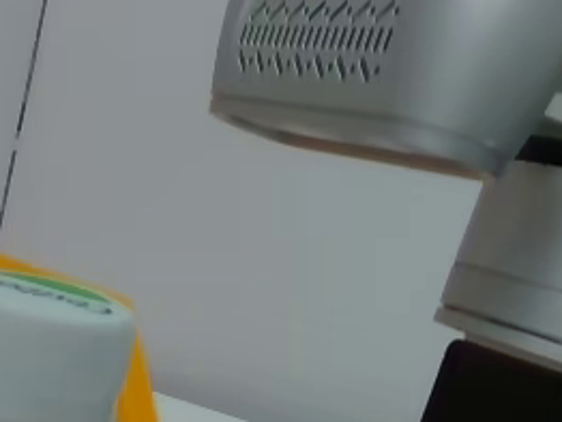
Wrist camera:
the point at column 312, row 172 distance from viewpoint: 0.87 m
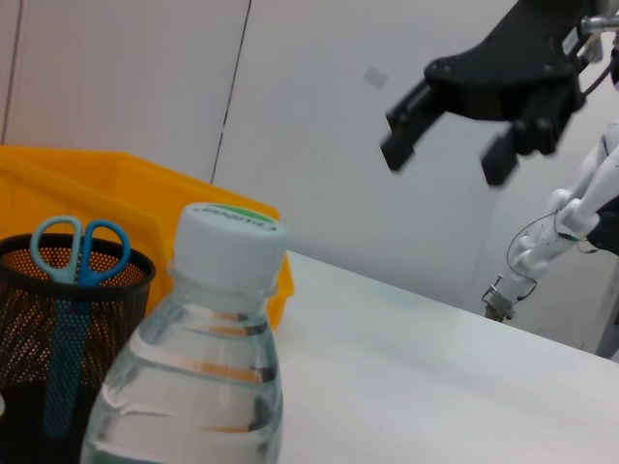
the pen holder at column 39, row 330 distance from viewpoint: 0.29 m
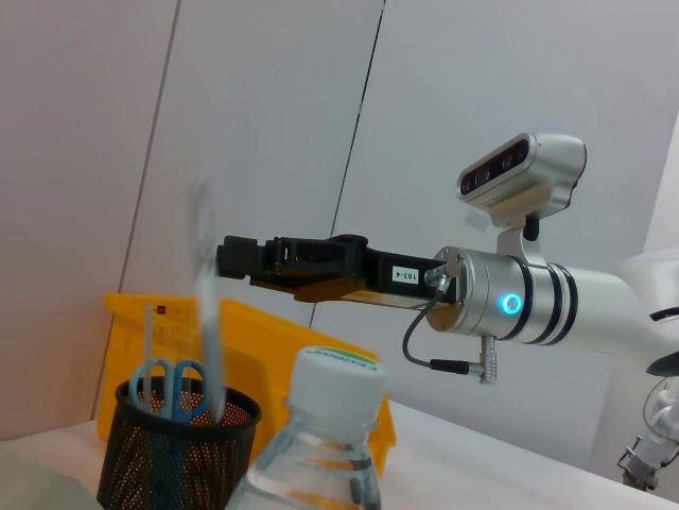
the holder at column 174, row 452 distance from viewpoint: 0.33 m
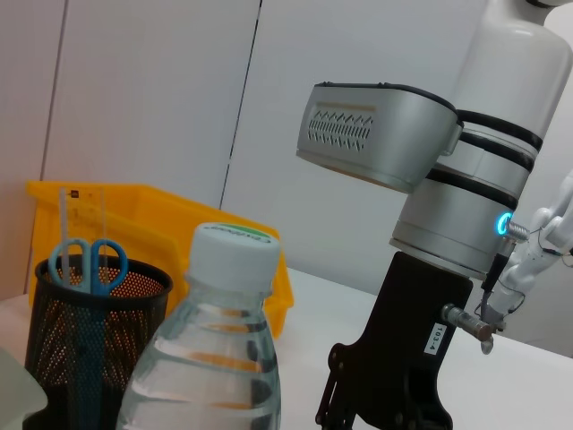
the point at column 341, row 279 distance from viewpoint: 0.88 m
